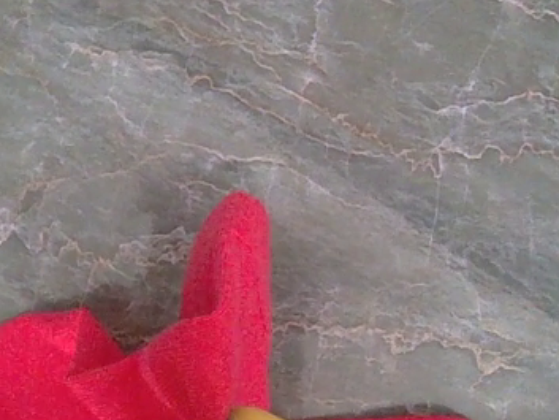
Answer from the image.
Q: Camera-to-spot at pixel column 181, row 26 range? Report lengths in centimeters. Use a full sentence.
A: Along the camera's viewing axis, the spot at pixel column 181, row 26 is 15 cm out.
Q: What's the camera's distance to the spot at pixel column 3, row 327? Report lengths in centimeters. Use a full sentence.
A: The z-distance from the camera to the spot at pixel column 3, row 327 is 14 cm.
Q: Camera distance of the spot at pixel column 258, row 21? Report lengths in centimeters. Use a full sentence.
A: From the lens, the spot at pixel column 258, row 21 is about 15 cm away.
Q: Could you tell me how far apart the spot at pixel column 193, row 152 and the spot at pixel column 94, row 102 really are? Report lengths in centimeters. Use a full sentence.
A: As the crow flies, the spot at pixel column 193, row 152 to the spot at pixel column 94, row 102 is 3 cm.
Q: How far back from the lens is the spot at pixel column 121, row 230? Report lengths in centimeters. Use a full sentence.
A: In camera coordinates, the spot at pixel column 121, row 230 has a depth of 15 cm.
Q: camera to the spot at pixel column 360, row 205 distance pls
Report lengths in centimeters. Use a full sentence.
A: From where the picture was taken, the spot at pixel column 360, row 205 is about 16 cm away.
